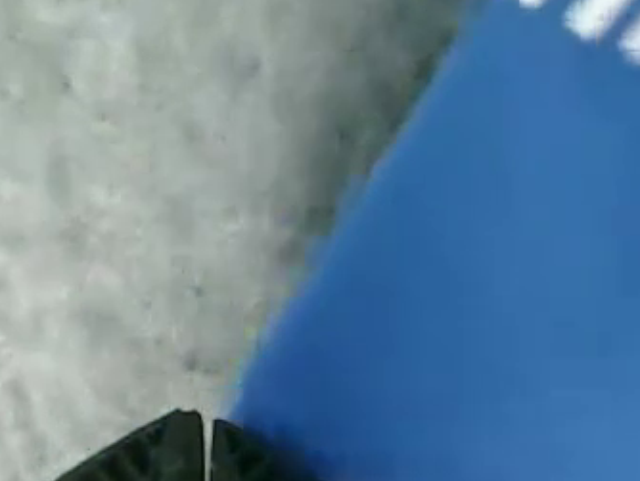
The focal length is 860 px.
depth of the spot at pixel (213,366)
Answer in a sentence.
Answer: From the lens, the spot at pixel (213,366) is about 5.8in away.
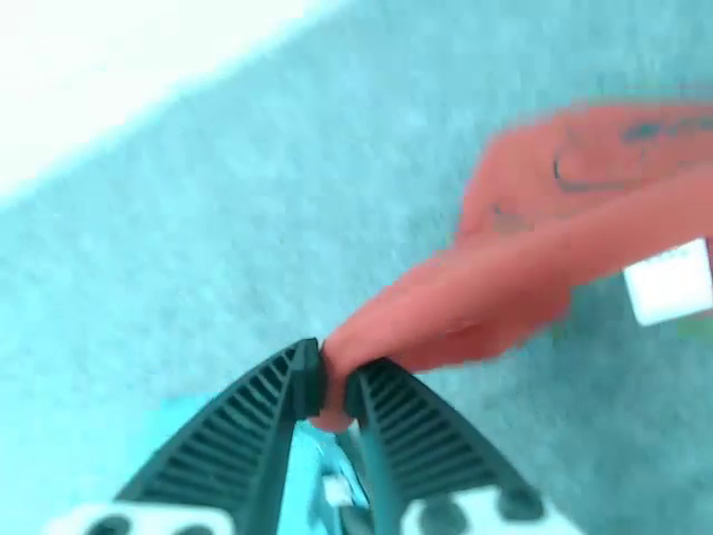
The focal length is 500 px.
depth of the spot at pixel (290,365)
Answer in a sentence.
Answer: From the lens, the spot at pixel (290,365) is about 4.7in away.
